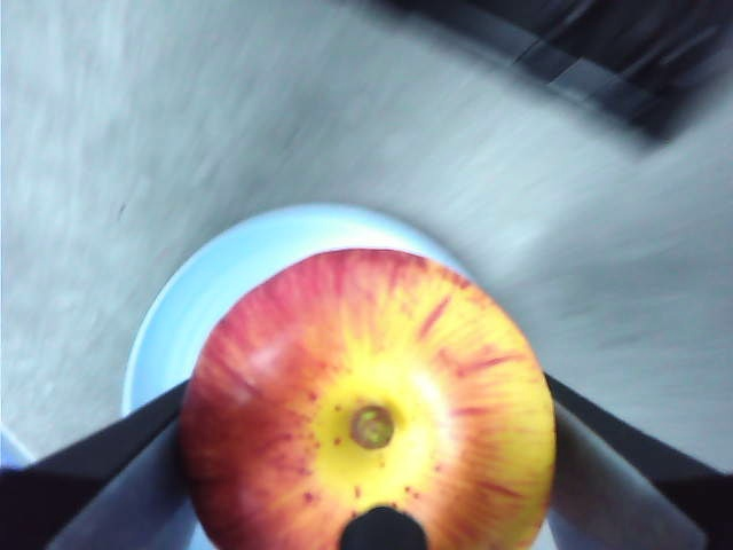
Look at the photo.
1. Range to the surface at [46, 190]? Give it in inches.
Roughly 13.8 in.
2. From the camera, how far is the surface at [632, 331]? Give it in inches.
Close to 10.0 in.
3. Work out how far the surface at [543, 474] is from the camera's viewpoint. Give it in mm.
The surface at [543, 474] sits about 91 mm away.
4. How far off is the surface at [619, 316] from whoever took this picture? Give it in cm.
That's 25.6 cm.
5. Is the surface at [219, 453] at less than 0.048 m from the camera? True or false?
false
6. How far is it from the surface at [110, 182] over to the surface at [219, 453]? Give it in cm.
30.5 cm
